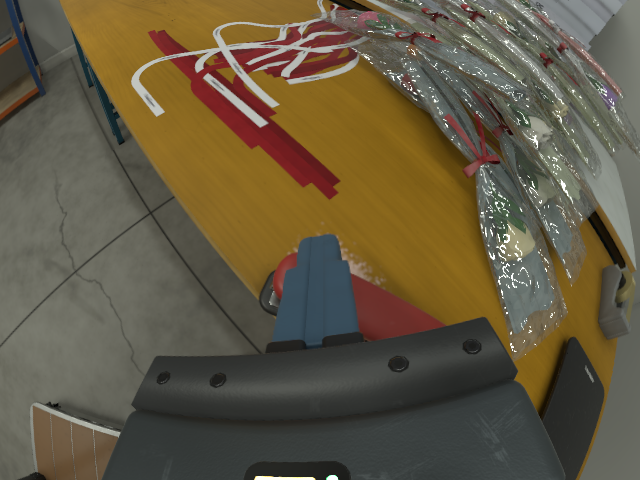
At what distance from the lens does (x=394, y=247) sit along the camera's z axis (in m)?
0.261

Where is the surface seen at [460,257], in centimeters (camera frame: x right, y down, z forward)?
(15.2, 1.9, 27.7)

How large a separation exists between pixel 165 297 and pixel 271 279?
838 mm

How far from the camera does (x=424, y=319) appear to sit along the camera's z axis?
18.3 cm

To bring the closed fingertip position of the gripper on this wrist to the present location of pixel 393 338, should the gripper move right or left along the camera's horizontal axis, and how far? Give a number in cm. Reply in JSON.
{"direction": "right", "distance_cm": 1.6}

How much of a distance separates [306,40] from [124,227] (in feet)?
3.140

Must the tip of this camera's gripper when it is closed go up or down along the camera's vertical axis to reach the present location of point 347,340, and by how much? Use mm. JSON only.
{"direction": "down", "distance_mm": 19}

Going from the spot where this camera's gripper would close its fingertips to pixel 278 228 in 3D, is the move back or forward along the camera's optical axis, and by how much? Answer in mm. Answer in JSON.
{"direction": "forward", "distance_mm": 88}

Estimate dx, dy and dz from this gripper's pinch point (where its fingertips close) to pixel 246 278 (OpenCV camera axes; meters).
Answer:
(-0.060, 0.021, 0.063)

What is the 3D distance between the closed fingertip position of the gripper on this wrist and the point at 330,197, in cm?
12.5

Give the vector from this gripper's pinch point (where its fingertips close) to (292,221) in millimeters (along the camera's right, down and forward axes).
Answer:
(-26, -26, 94)

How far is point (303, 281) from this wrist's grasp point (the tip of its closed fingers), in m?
0.045

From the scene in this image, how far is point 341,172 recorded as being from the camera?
0.285 meters

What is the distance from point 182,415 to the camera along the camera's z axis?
0.171 ft

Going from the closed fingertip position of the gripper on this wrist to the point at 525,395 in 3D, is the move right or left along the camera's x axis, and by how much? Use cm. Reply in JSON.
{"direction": "right", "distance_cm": 3.9}

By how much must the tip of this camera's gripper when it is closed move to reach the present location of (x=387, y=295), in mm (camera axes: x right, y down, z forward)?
(43, 27, 25)

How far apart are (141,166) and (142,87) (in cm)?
95.8

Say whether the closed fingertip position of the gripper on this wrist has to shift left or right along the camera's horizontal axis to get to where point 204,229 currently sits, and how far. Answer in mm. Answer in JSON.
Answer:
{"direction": "left", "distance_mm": 100}

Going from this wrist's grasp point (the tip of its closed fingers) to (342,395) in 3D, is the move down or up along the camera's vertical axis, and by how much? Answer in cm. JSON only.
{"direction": "down", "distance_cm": 2.2}

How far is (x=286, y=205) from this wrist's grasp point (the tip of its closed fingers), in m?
0.112
